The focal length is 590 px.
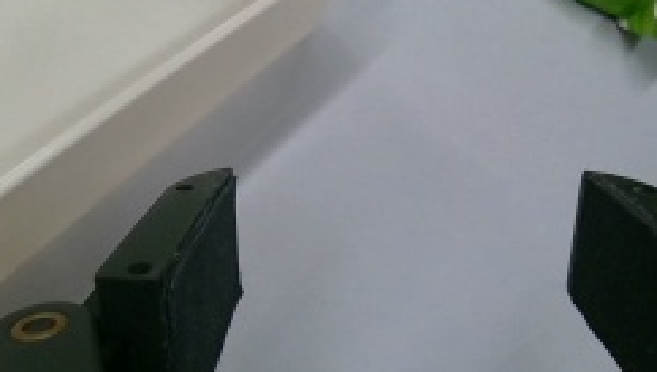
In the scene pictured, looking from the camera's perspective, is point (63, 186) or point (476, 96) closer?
point (63, 186)

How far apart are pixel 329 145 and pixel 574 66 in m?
0.12

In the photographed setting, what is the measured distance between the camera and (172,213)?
3.55 inches

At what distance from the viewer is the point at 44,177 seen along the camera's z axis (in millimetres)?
117

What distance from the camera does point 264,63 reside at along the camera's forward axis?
19.4 centimetres

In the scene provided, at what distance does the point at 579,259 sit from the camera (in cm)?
11.0

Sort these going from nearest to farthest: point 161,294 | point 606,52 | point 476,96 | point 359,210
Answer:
point 161,294
point 359,210
point 476,96
point 606,52

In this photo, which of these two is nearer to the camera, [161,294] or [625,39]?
[161,294]

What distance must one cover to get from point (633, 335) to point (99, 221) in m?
0.13

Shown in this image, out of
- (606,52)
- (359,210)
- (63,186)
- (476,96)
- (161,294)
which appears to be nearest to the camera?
(161,294)

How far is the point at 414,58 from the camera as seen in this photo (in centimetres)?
22.2

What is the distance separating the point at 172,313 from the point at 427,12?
0.19 metres

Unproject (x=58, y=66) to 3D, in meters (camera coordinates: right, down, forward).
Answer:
(-0.081, -0.036, 0.181)

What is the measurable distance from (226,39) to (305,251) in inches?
2.56

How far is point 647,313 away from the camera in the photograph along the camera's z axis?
0.270ft

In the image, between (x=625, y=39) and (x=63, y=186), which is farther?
(x=625, y=39)

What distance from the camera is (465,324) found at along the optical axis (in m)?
0.18

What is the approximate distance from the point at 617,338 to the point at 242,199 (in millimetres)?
113

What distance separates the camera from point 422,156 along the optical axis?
0.20 m

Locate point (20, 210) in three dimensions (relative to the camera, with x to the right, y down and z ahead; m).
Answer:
(-0.062, 0.005, 0.120)

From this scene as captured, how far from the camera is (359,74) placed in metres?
0.21

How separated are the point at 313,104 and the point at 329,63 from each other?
0.063 ft

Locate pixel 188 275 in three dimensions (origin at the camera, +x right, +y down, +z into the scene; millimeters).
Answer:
(-19, 12, 79)
